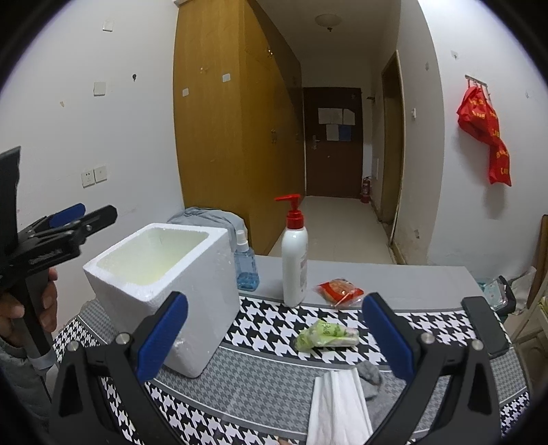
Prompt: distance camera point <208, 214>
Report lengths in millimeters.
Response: 1511 mm

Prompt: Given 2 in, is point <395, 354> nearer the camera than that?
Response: no

